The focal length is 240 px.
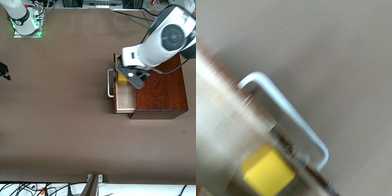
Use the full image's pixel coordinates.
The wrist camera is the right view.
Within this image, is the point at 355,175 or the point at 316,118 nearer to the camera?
the point at 316,118

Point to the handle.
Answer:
(287,113)

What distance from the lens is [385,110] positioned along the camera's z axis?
1.789ft

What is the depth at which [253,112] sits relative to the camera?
0.939ft

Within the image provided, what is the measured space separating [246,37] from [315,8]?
5.91 inches

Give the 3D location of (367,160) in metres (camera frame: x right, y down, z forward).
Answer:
(0.170, 0.143, 0.538)

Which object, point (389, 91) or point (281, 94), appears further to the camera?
point (389, 91)

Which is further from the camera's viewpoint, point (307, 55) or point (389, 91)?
point (389, 91)

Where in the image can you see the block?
(268, 173)

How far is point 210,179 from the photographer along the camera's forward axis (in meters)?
0.31

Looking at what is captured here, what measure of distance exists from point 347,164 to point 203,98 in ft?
1.17

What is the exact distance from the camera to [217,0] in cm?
42.4

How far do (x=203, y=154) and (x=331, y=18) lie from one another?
35.9cm

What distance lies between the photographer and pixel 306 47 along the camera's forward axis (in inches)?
18.85

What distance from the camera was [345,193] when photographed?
525mm

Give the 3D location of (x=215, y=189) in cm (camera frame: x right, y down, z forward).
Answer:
(-10.6, 12.3, 30.8)

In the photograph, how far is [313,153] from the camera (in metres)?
0.50

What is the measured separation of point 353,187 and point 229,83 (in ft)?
1.30

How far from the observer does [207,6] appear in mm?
420
